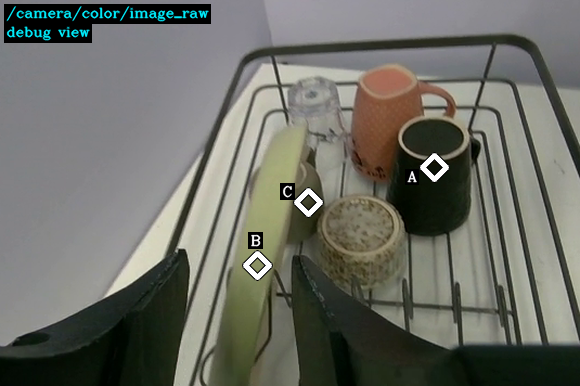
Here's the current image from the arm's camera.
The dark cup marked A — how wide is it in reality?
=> 5.9cm
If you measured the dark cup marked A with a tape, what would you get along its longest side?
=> 9.7cm
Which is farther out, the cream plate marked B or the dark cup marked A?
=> the dark cup
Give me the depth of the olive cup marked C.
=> 34.7cm
